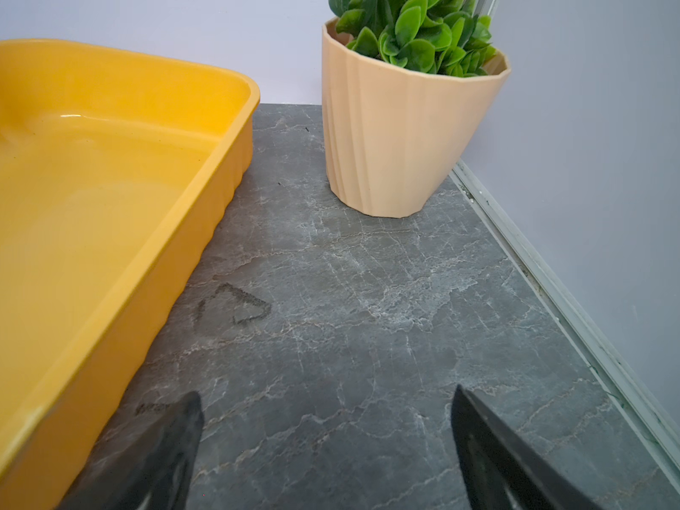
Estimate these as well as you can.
> Between the point at (528, 412) and the point at (647, 133), which is further from where the shot was taken?
the point at (647, 133)
> Between the point at (251, 392) and the point at (78, 217), which is further from where the shot was taken?
the point at (78, 217)
> Between the point at (476, 262) and the point at (232, 414), which is further from where the shot was taken?
the point at (476, 262)
> Depth estimate for the point at (235, 145), please. Write numbers in words.
one hundred ninety-three millimetres
